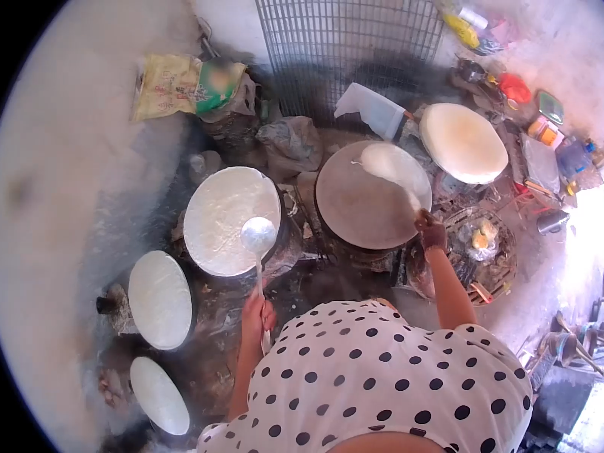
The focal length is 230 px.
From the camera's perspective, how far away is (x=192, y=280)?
785 mm

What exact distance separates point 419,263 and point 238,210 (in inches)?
30.67

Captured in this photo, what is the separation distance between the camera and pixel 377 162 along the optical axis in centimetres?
68.3

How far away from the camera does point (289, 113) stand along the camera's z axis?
163.8cm

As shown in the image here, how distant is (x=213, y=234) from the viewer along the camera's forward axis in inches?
28.87

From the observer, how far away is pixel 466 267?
2.025 feet

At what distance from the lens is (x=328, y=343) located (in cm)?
30.2

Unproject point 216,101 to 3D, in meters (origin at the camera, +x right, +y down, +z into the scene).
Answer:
(-0.508, -0.703, 1.114)

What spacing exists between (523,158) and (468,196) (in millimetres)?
630

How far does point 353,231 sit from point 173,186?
1307 mm

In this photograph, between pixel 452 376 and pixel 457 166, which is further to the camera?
pixel 457 166

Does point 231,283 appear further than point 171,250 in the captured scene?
No

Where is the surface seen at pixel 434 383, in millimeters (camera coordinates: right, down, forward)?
(139, 174, 178)

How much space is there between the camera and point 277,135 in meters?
1.509

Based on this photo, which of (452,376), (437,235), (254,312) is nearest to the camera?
(452,376)

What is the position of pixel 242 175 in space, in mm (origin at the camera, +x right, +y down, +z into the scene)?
(-208, -175, 770)

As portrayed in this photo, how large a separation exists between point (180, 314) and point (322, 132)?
5.046ft

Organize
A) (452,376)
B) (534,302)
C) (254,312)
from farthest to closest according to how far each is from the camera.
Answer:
1. (534,302)
2. (254,312)
3. (452,376)

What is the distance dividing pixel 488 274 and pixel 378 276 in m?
0.794

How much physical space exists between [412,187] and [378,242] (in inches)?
8.24

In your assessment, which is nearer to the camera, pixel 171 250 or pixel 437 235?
pixel 437 235

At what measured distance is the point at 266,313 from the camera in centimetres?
46.9

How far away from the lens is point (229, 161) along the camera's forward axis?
180.0 cm
